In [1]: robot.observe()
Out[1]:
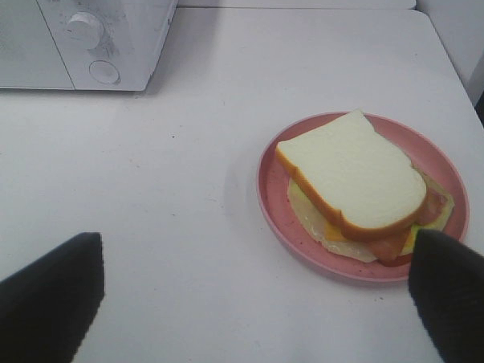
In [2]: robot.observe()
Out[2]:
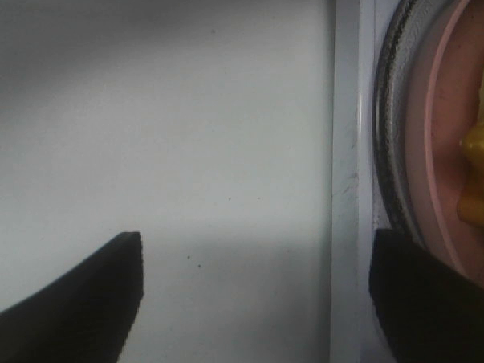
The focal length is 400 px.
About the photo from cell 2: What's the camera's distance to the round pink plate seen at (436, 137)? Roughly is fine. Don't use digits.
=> eight inches
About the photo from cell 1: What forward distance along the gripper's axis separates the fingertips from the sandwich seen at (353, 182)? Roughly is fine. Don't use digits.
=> nine inches
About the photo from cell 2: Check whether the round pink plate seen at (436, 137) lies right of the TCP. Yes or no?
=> yes
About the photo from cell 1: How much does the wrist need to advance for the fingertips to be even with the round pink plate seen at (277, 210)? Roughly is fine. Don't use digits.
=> ten inches
